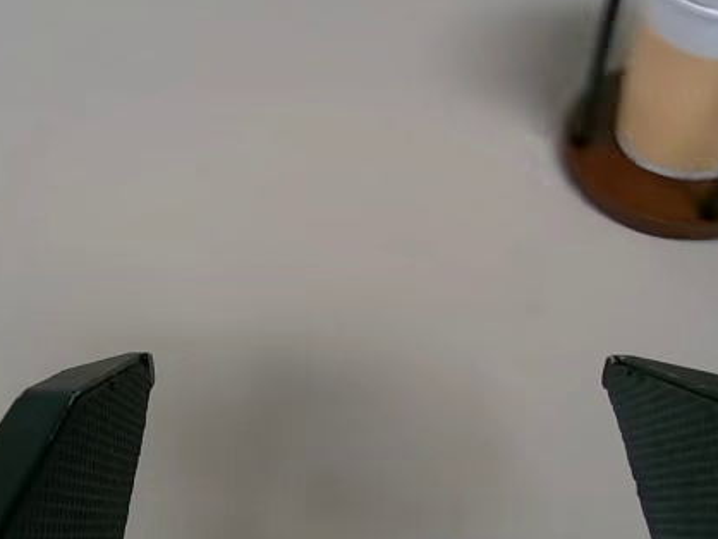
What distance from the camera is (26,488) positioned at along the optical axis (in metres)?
0.060

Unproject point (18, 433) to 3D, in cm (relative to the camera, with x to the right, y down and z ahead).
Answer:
(-3.5, 1.7, 6.7)

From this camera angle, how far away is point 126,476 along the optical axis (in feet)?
0.287

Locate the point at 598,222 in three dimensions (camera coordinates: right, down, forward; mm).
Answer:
(107, -21, 316)

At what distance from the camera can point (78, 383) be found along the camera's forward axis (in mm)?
78

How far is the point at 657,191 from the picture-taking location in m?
0.310

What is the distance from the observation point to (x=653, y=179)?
0.314 m

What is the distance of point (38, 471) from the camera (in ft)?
0.203

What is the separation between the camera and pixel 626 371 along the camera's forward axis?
0.099 meters

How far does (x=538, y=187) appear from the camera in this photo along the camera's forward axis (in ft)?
1.077

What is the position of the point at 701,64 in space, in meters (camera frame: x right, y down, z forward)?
(0.126, -0.075, 0.267)

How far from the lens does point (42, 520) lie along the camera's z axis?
6.2cm
